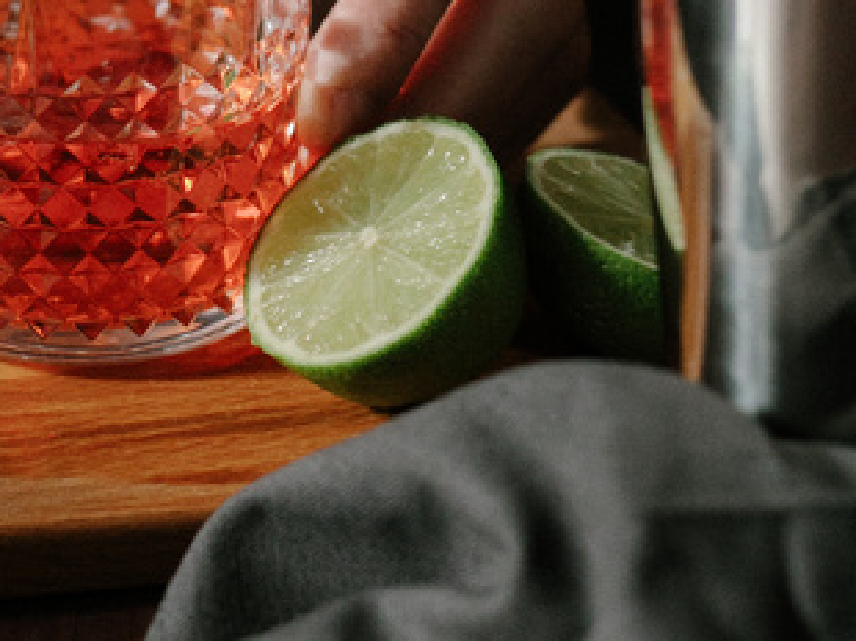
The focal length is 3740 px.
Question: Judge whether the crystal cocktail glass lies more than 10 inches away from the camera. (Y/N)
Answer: Y

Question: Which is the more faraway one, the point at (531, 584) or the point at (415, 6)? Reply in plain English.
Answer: The point at (415, 6) lies farther out.

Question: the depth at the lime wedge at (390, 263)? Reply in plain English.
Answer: 24.9 inches.

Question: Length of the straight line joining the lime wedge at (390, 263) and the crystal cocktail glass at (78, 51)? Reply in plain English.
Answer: Approximately 3.6 inches.

